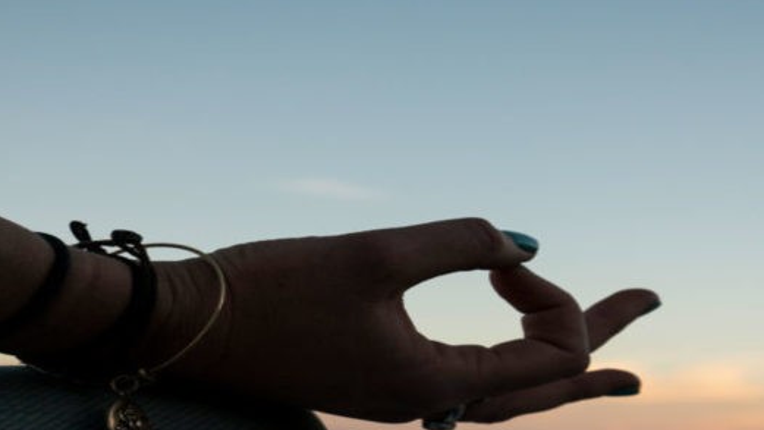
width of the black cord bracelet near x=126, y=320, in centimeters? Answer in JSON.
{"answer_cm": 5}
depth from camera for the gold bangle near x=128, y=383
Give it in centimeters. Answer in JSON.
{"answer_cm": 77}
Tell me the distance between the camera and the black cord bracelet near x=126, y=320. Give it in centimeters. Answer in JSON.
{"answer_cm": 75}
